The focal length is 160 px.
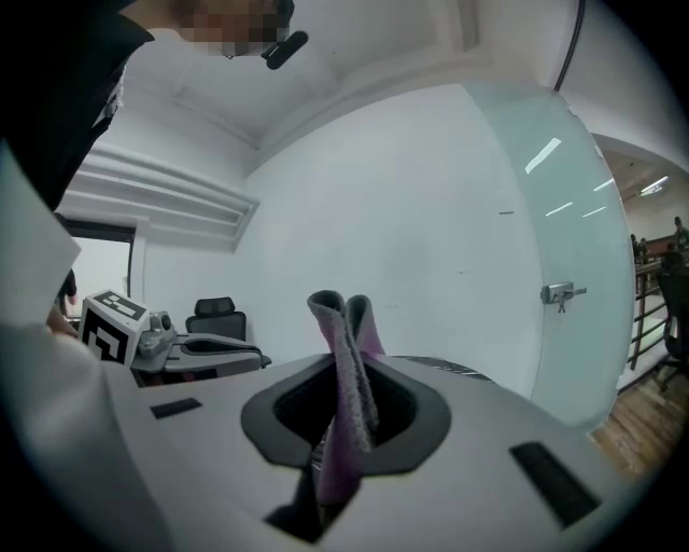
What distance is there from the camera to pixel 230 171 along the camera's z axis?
4.657 feet

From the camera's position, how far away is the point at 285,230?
3.981ft

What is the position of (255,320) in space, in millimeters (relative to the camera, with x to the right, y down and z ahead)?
(-867, 423, 1359)

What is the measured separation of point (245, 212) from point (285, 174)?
0.60m

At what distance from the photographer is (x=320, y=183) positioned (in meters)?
1.09

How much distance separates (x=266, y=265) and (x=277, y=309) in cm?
38.9

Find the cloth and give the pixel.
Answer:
(356, 404)

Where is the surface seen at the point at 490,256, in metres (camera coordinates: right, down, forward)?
(0.682, -0.093, 0.636)

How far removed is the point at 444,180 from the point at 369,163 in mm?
476

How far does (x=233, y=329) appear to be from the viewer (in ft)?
3.90

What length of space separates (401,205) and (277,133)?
184.6 cm

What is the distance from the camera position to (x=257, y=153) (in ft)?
5.28

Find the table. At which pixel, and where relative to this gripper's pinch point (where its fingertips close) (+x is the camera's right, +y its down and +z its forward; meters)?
[450,367], offset (0.463, 0.360, 0.498)

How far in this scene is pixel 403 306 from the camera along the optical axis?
0.82 meters

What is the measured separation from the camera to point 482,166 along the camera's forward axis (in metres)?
0.63

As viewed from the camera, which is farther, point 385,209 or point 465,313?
point 385,209

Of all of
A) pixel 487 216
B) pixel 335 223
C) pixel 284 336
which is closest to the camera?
pixel 487 216

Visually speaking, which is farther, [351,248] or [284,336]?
[284,336]

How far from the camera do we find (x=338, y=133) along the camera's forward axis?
105.1cm
